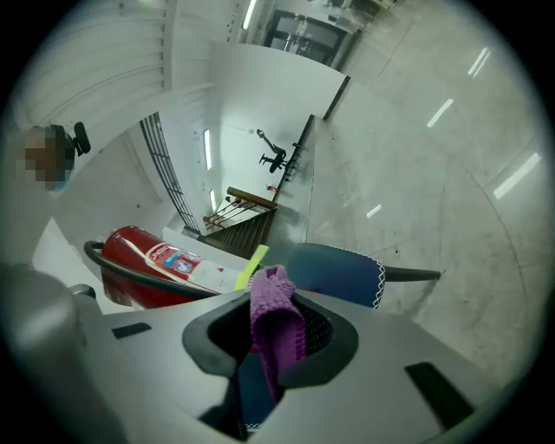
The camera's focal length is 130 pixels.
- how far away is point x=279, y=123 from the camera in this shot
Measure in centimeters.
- Point x=279, y=123 sits about 240.5 cm away.
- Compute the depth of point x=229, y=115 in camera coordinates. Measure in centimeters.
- Roughly 240.1 cm from the viewpoint.
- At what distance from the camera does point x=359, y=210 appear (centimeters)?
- It's about 72.7 cm away.
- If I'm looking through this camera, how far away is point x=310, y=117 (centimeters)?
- The depth is 214.7 cm.
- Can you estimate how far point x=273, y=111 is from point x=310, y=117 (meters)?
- 0.755 m
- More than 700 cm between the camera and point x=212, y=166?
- no
